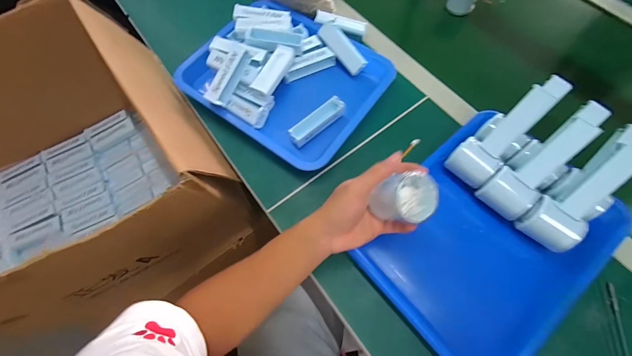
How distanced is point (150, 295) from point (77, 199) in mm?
263

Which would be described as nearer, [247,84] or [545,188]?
[545,188]

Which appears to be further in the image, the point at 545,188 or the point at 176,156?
the point at 545,188

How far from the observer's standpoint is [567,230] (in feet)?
1.190

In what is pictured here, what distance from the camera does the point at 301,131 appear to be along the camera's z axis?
46.1cm

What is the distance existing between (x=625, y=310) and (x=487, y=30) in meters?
0.646

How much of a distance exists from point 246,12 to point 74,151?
0.496 m

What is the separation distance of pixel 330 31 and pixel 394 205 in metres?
0.370

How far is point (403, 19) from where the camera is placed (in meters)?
0.974

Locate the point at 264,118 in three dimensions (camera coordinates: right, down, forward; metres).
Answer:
(-0.089, -0.103, 0.497)

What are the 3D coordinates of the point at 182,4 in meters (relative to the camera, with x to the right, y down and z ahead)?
(-0.312, -0.404, 0.670)

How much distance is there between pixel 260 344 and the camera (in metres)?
0.457

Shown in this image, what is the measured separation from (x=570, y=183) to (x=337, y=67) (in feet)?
1.325

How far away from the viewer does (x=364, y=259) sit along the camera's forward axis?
1.283ft

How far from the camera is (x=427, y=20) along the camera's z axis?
0.894 m

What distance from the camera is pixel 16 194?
0.622m

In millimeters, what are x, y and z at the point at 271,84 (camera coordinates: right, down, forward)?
(-75, -157, 483)

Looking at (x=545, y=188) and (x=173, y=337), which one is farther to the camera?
(x=545, y=188)

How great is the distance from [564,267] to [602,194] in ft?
0.335

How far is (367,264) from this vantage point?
15.32 inches

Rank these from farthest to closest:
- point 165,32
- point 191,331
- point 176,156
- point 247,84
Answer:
1. point 165,32
2. point 247,84
3. point 176,156
4. point 191,331

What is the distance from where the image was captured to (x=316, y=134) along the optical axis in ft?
1.576

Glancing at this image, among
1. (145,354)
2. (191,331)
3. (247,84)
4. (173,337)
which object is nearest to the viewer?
(145,354)
